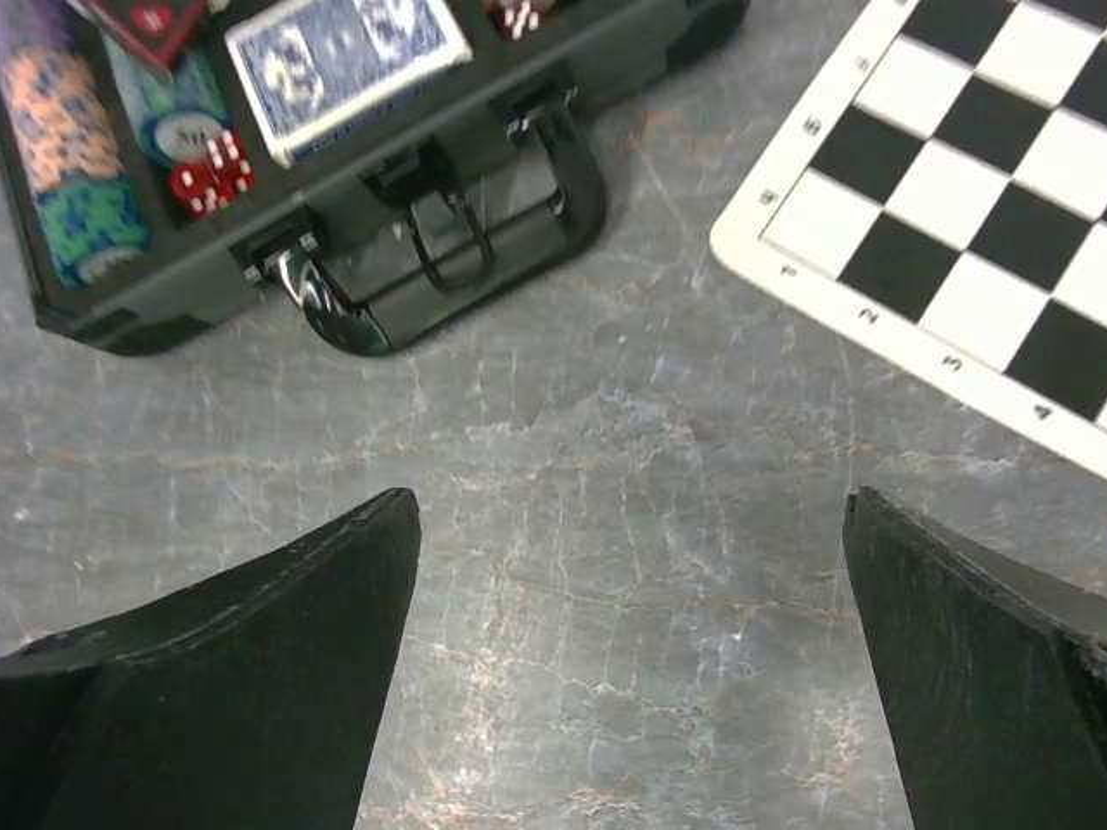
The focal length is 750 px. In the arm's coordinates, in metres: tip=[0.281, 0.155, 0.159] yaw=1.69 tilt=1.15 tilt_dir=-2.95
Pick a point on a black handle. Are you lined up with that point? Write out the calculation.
Black handle: at (511, 249)
Where the gripper would land if lowered straight down: (698, 555)
Offset right in the picture: about -0.074 m
Offset up in the picture: about 0.126 m
Picture right, in the arm's axes = (cos(yaw), sin(yaw)) = (cos(1.69), sin(1.69)) = (-0.119, 0.993)
Picture up, in the arm's axes = (-sin(yaw), cos(yaw)) = (-0.993, -0.119)
Move = offset right * picture right + offset up * picture up = -0.074 * (-0.119, 0.993) + 0.126 * (-0.993, -0.119) = (-0.116, -0.088) m
Goal = tip + move = (0.281, 0.155) + (-0.116, -0.088) = (0.165, 0.067) m
Length of the move = sqrt((-0.116)^2 + (-0.088)^2) = 0.146 m
Lined up (within 0.02 m)? 0.146 >= 0.02, so no
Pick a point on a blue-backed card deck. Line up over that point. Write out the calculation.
Blue-backed card deck: at (332, 59)
Where the gripper would land if lowered straight down: (698, 555)
Offset right in the picture: about -0.138 m
Offset up in the picture: about 0.195 m
Picture right, in the arm's axes = (cos(yaw), sin(yaw)) = (cos(1.69), sin(1.69)) = (-0.119, 0.993)
Picture up, in the arm's axes = (-sin(yaw), cos(yaw)) = (-0.993, -0.119)
Move = offset right * picture right + offset up * picture up = -0.138 * (-0.119, 0.993) + 0.195 * (-0.993, -0.119) = (-0.177, -0.160) m
Goal = tip + move = (0.281, 0.155) + (-0.177, -0.160) = (0.104, -0.005) m
Length of the move = sqrt((-0.177)^2 + (-0.160)^2) = 0.239 m
Lined up before moving (within 0.02 m)? 0.239 >= 0.02, so no
